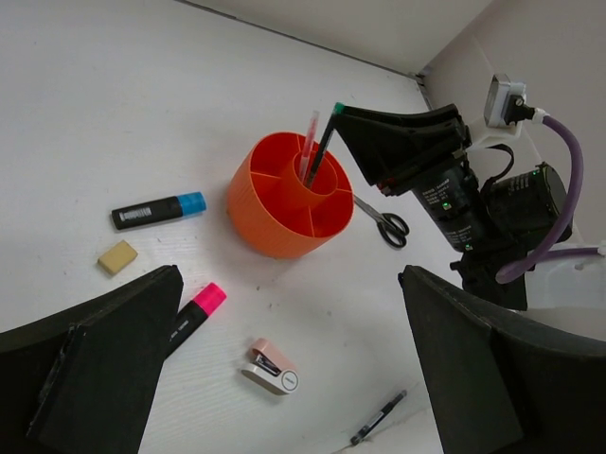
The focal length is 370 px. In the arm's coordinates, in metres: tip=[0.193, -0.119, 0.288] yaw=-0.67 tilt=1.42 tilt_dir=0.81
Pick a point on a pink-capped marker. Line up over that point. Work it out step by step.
Pink-capped marker: pixel (195, 313)
Spot straight below the gripper: (153, 368)
Gap right in the image ≈ 0.030 m
Gap up in the image ≈ 0.057 m
Image right, in the arm's axes = (cos(yaw), sin(yaw)) = (cos(-0.67), sin(-0.67)) = (0.784, -0.621)
Image up, in the arm's axes = (-sin(yaw), cos(yaw)) = (0.621, 0.784)
Move = gap right * image right + gap up * image up = 0.030 * (0.784, -0.621) + 0.057 * (0.621, 0.784) = (0.059, 0.026) m
Target = tip + move = (0.193, -0.119) + (0.059, 0.026) = (0.252, -0.093) m
Length of the move = sqrt(0.059^2 + 0.026^2) = 0.064 m
Lined up before the move (within 0.02 m)? 0.064 >= 0.02, so no
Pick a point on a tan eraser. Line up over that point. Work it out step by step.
Tan eraser: pixel (117, 256)
Spot straight below the gripper: (153, 368)
Gap right in the image ≈ -0.057 m
Gap up in the image ≈ 0.104 m
Image right, in the arm's axes = (cos(yaw), sin(yaw)) = (cos(-0.67), sin(-0.67)) = (0.784, -0.621)
Image up, in the arm's axes = (-sin(yaw), cos(yaw)) = (0.621, 0.784)
Move = gap right * image right + gap up * image up = -0.057 * (0.784, -0.621) + 0.104 * (0.621, 0.784) = (0.020, 0.117) m
Target = tip + move = (0.193, -0.119) + (0.020, 0.117) = (0.213, -0.002) m
Length of the move = sqrt(0.020^2 + 0.117^2) = 0.119 m
Lined up before the move (within 0.02 m)? 0.119 >= 0.02, so no
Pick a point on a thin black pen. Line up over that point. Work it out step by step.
Thin black pen: pixel (379, 418)
Spot straight below the gripper: (153, 368)
Gap right in the image ≈ 0.284 m
Gap up in the image ≈ -0.039 m
Image right, in the arm's axes = (cos(yaw), sin(yaw)) = (cos(-0.67), sin(-0.67)) = (0.784, -0.621)
Image up, in the arm's axes = (-sin(yaw), cos(yaw)) = (0.621, 0.784)
Move = gap right * image right + gap up * image up = 0.284 * (0.784, -0.621) + (-0.039) * (0.621, 0.784) = (0.198, -0.207) m
Target = tip + move = (0.193, -0.119) + (0.198, -0.207) = (0.391, -0.326) m
Length of the move = sqrt(0.198^2 + (-0.207)^2) = 0.286 m
Lined up before the move (within 0.02 m)? 0.286 >= 0.02, so no
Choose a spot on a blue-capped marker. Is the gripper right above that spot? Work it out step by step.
Blue-capped marker: pixel (156, 210)
Spot straight below the gripper: (153, 368)
Gap right in the image ≈ -0.030 m
Gap up in the image ≈ 0.167 m
Image right, in the arm's axes = (cos(yaw), sin(yaw)) = (cos(-0.67), sin(-0.67)) = (0.784, -0.621)
Image up, in the arm's axes = (-sin(yaw), cos(yaw)) = (0.621, 0.784)
Move = gap right * image right + gap up * image up = -0.030 * (0.784, -0.621) + 0.167 * (0.621, 0.784) = (0.080, 0.150) m
Target = tip + move = (0.193, -0.119) + (0.080, 0.150) = (0.273, 0.031) m
Length of the move = sqrt(0.080^2 + 0.150^2) = 0.170 m
Lined up (within 0.02 m)? 0.170 >= 0.02, so no
